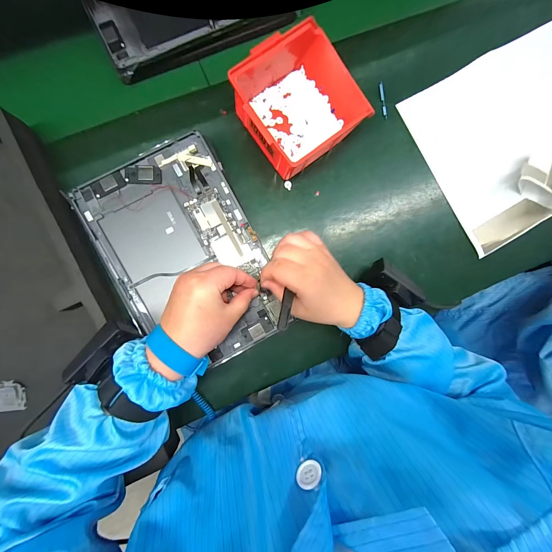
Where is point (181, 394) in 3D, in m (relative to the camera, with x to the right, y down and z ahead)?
(-0.088, 0.111, 0.242)

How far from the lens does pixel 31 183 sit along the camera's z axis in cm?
27.9

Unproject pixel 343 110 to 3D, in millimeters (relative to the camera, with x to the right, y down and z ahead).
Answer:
(86, -211, 331)

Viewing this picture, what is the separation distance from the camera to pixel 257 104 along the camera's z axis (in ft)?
1.091

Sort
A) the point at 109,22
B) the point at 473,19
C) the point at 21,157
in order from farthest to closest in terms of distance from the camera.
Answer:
1. the point at 473,19
2. the point at 109,22
3. the point at 21,157

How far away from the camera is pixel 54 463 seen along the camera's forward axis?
0.207m

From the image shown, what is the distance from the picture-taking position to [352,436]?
0.720 ft

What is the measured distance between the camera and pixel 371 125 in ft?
1.166

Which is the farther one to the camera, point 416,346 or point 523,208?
point 523,208

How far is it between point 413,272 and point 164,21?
0.450 meters

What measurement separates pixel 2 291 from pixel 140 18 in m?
0.362

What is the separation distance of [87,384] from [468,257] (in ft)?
1.569

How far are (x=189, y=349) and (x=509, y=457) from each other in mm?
267

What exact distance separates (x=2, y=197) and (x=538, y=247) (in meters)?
0.679

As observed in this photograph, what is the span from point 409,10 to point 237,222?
38.5 centimetres

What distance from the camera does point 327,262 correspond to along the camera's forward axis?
0.268m

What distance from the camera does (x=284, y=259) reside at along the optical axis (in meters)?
0.264

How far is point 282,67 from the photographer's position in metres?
0.331

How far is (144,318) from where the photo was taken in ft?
0.996

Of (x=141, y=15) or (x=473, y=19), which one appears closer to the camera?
(x=141, y=15)

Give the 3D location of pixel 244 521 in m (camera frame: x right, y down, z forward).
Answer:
(-0.022, 0.166, 0.174)

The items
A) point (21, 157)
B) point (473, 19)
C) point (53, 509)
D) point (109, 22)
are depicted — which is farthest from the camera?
point (473, 19)

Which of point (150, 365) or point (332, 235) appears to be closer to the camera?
point (150, 365)
